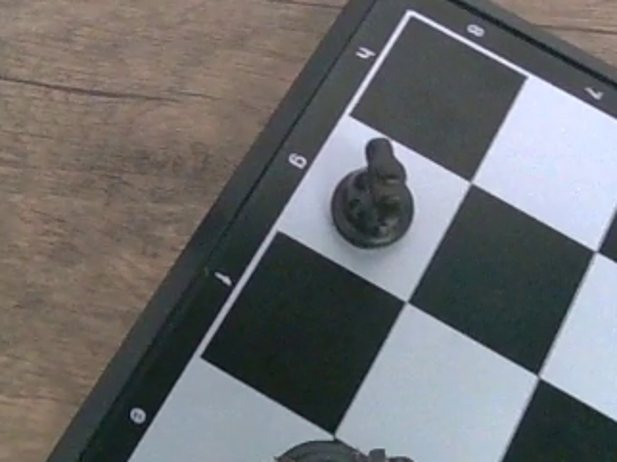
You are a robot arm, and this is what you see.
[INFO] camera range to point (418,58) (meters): 0.176
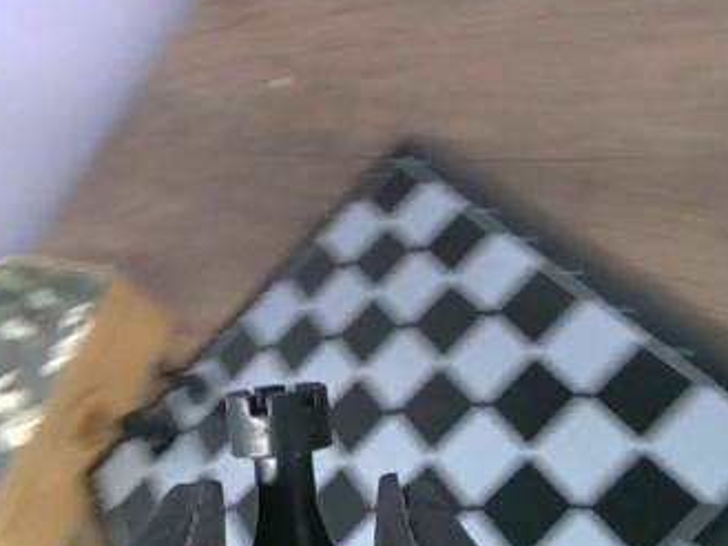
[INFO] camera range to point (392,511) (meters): 0.089
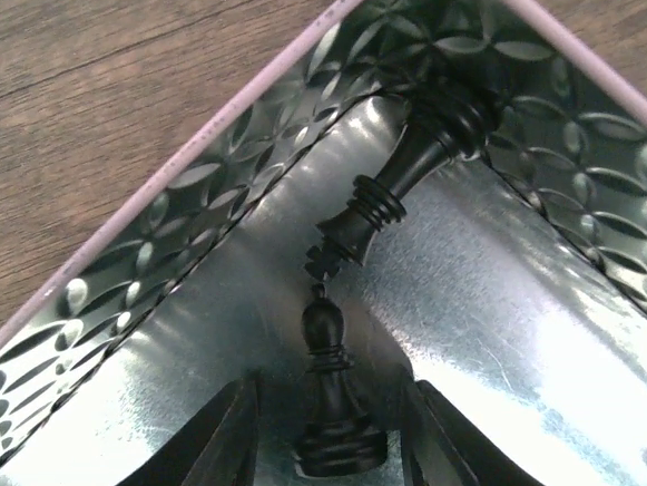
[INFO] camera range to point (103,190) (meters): 0.106
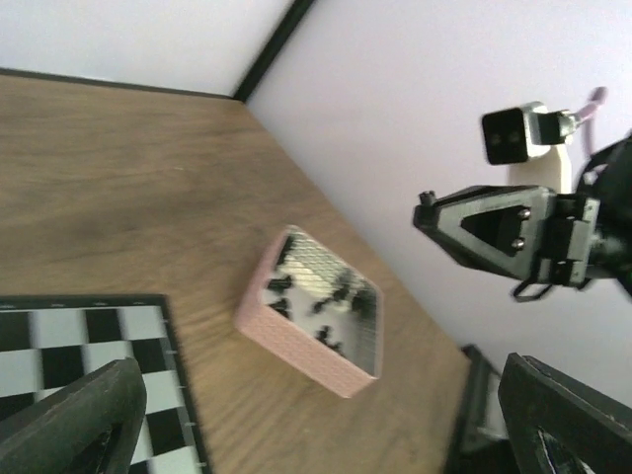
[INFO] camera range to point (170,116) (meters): 0.617
